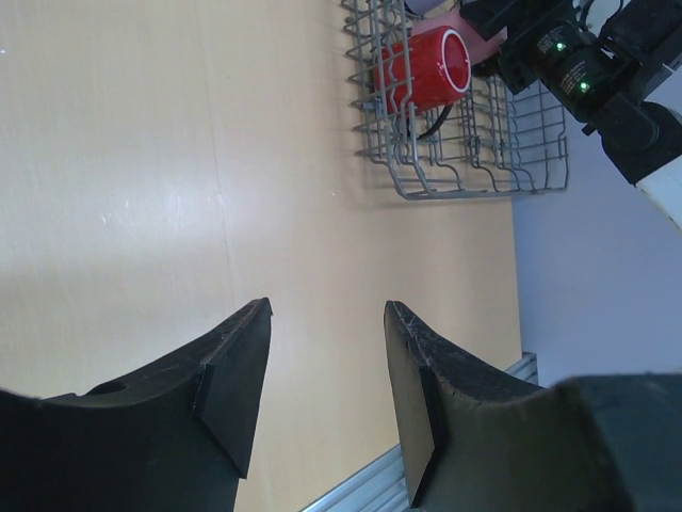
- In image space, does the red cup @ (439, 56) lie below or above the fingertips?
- above
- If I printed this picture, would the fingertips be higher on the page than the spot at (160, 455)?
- yes
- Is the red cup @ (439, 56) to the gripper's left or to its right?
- right
